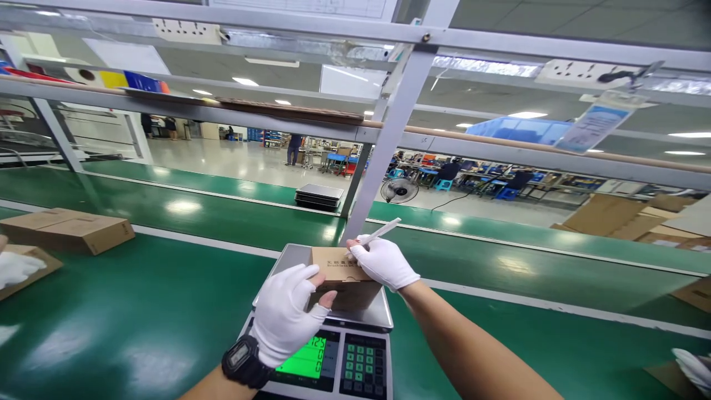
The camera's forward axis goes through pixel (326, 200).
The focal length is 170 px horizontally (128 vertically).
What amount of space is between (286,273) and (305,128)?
0.403 metres

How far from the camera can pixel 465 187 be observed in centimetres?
724.8

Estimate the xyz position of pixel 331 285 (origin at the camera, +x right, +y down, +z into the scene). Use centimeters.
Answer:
(0.9, 18.6, 28.6)

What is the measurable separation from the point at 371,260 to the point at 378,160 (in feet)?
0.897

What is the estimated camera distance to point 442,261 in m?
0.757

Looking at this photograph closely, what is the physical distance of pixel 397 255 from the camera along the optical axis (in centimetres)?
28.0

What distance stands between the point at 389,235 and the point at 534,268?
2.090 ft

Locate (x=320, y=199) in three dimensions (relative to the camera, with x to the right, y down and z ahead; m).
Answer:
(-0.035, -0.004, 1.011)

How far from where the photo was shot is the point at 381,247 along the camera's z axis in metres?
0.286

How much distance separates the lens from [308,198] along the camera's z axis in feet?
3.390

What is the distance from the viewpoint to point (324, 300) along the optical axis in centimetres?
25.5

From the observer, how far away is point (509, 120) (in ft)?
1.260

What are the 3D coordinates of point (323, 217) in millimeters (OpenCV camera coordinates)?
(-14, 141, 1028)

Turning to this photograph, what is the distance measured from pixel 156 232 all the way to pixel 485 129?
3.600 feet

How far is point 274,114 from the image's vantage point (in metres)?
0.400

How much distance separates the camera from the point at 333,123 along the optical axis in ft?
1.284

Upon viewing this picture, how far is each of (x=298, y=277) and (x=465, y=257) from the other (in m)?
0.864
